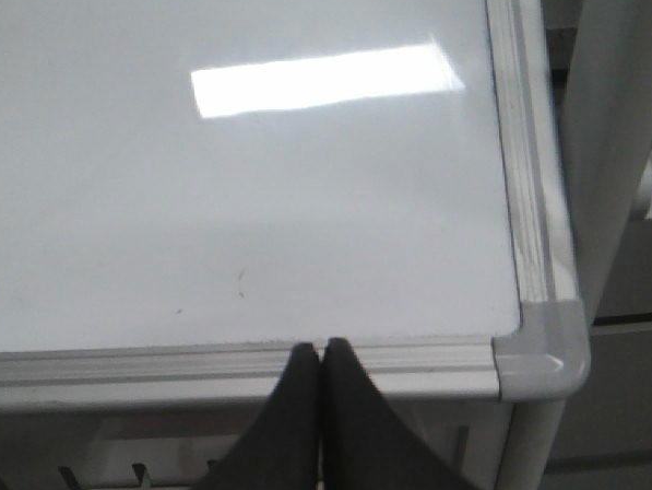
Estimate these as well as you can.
Which is at a greater distance from the camera, point (479, 469) or point (83, 343)? Return JSON. Answer: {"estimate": "point (479, 469)"}
How far is point (455, 343) from where the picture was taken in centimeters? Return JSON. Answer: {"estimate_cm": 18.2}
How far are point (293, 162) and point (455, 343) from each other in centimeters? Return JSON. Answer: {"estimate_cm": 8.7}
What's the camera's distance to point (128, 191) in centimeters? Return JSON. Answer: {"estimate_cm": 19.9}
